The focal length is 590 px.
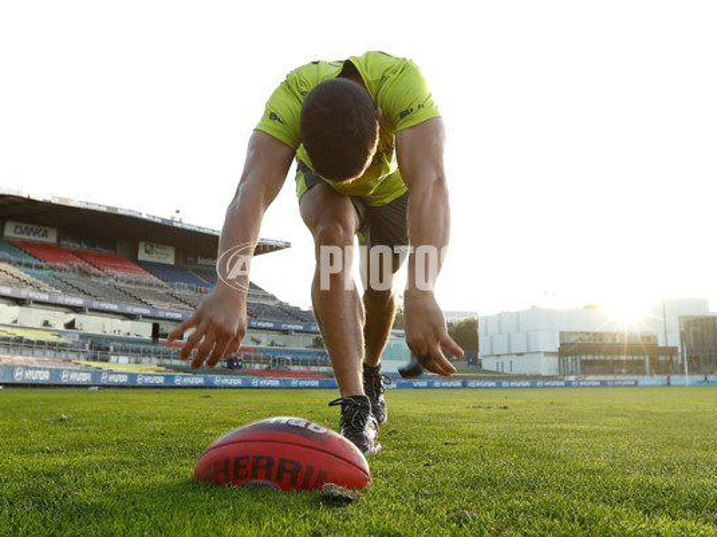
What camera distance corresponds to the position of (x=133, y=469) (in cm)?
247

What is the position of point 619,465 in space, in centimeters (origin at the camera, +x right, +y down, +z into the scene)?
(124, 94, 286)

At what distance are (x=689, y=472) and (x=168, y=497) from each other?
227 centimetres

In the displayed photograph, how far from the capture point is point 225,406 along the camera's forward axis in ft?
27.8

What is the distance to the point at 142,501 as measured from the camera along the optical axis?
71.9 inches

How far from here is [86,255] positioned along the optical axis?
32.5m

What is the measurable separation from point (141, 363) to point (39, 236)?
10.9m

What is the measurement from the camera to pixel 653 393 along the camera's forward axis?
20.1m

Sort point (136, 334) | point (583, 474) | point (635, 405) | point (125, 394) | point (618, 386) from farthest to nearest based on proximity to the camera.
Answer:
point (618, 386) → point (136, 334) → point (125, 394) → point (635, 405) → point (583, 474)

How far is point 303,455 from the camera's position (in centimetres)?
204

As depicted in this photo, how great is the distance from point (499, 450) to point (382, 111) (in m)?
1.95

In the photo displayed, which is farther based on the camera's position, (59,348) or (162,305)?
(162,305)

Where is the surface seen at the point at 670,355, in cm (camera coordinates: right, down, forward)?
(2639, 736, 5084)

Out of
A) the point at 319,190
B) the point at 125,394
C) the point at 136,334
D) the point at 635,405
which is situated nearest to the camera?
the point at 319,190

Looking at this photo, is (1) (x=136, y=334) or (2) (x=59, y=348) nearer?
(2) (x=59, y=348)

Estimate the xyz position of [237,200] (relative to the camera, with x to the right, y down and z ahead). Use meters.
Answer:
(-0.51, -0.29, 2.48)

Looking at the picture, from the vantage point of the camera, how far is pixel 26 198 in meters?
26.0

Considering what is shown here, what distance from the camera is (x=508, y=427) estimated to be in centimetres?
501

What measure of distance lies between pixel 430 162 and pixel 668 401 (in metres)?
12.6

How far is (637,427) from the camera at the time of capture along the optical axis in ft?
17.5

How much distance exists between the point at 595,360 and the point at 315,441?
51346mm

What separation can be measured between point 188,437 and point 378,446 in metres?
1.44

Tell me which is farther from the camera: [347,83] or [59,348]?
[59,348]
